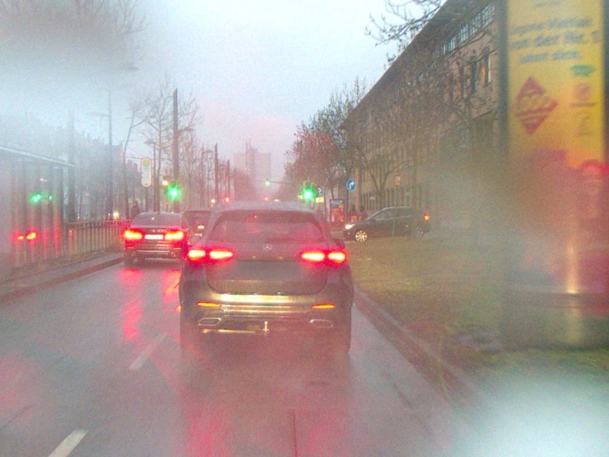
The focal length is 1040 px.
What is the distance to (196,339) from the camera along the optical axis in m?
10.2

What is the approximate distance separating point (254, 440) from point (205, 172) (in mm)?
2553

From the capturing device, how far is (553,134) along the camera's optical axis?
1080 cm

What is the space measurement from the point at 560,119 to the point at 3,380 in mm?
6063

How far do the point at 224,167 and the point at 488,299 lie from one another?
7.05 metres

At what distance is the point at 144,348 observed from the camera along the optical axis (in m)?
10.1

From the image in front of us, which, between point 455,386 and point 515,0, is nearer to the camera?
point 455,386

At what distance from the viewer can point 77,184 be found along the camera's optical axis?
99.3ft

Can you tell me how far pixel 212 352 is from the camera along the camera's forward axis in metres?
10.2

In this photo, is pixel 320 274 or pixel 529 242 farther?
pixel 529 242

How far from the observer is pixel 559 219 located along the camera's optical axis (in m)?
10.8

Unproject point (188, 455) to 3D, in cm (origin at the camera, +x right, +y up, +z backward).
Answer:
(-114, -211, -1010)

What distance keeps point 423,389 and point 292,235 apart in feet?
6.32

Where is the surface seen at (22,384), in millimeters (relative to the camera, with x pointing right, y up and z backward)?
(-2497, -1311, -9141)

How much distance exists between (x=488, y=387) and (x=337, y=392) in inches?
83.1

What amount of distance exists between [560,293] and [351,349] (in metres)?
2.30

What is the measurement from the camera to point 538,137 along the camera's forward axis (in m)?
10.9

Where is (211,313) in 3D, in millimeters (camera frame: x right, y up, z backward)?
(-924, -804, -10285)

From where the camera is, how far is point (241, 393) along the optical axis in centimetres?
1017

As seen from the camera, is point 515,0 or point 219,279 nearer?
point 219,279

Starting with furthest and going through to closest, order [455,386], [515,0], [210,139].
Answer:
[515,0], [210,139], [455,386]

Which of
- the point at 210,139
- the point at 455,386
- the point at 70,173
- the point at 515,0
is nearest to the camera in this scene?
the point at 455,386

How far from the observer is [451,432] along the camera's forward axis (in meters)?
7.45
